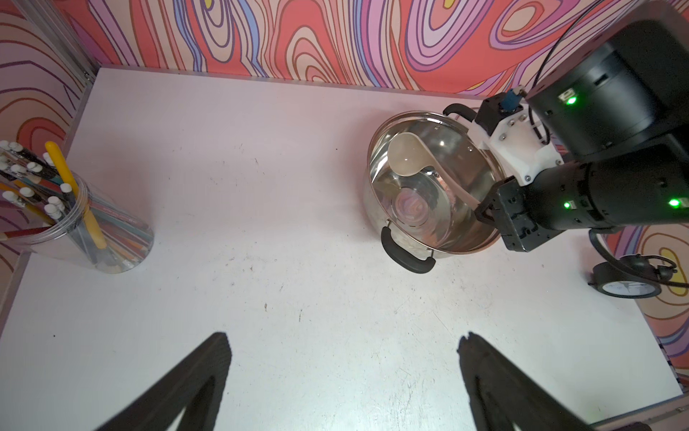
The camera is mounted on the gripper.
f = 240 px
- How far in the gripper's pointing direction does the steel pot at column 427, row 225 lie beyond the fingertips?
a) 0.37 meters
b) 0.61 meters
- a
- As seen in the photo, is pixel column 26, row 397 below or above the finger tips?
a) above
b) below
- b
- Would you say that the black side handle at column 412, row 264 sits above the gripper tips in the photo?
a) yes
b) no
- a
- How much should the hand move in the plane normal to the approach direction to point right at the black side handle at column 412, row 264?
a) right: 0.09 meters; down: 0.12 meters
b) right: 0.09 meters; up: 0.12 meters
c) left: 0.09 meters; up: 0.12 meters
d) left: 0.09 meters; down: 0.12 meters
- a
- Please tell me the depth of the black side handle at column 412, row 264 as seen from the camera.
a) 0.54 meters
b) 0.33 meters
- b
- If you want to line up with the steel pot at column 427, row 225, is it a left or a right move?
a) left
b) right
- b
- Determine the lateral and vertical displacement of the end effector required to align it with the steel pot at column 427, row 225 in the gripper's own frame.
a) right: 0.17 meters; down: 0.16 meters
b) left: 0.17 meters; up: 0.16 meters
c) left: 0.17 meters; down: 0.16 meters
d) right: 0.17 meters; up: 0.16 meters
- a
